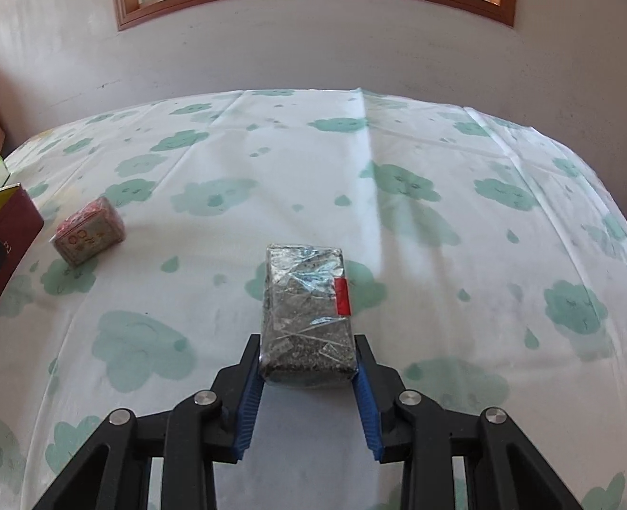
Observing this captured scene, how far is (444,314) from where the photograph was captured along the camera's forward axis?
0.459ft

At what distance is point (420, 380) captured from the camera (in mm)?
117

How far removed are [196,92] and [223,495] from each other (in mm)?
1257

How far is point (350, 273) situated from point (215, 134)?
0.23 m

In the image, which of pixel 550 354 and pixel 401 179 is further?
pixel 401 179

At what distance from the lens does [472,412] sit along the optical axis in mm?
104

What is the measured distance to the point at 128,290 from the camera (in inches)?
5.85

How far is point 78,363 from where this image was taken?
115 millimetres

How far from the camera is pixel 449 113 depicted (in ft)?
1.15

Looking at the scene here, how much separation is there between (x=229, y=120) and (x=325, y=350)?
0.31 metres

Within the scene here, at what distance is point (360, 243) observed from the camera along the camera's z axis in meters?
0.17

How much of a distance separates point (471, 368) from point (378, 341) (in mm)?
49

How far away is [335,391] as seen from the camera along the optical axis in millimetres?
115

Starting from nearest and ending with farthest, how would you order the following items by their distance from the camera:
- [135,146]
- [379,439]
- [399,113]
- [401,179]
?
[379,439]
[401,179]
[135,146]
[399,113]

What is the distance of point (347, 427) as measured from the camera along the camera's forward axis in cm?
10.4

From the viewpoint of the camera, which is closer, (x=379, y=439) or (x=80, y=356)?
(x=379, y=439)

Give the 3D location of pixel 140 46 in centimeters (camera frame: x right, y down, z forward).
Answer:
(-71.1, -88.3, 82.8)

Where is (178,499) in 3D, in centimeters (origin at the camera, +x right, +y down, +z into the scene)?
(-2.7, 4.9, 3.8)

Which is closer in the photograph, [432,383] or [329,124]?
[432,383]

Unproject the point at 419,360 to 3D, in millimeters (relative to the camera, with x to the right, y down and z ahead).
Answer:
(50, 49, 124)

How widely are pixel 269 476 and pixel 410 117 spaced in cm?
37.3

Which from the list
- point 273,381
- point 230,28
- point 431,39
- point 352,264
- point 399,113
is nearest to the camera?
point 273,381

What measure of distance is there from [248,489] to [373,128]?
1.034ft
